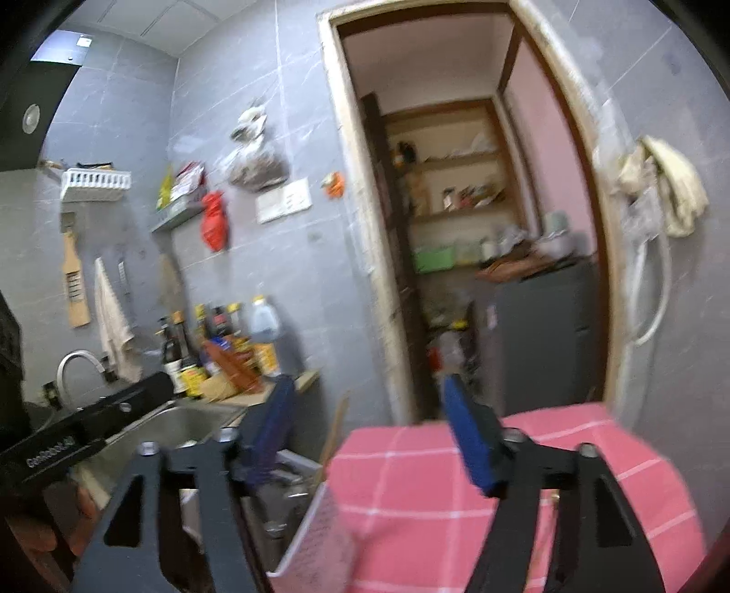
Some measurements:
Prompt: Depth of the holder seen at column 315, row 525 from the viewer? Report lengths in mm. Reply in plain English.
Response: The holder seen at column 315, row 525 appears at a camera distance of 158 mm.

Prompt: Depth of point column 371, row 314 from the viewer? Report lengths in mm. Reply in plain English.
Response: Point column 371, row 314 appears at a camera distance of 744 mm.

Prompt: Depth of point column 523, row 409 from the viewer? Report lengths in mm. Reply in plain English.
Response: Point column 523, row 409 appears at a camera distance of 1033 mm.

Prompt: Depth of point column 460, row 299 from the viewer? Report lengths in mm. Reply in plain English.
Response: Point column 460, row 299 appears at a camera distance of 1888 mm.

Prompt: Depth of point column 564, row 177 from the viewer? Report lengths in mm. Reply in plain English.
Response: Point column 564, row 177 appears at a camera distance of 995 mm.

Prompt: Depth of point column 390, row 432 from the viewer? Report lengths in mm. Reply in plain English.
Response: Point column 390, row 432 appears at a camera distance of 443 mm.

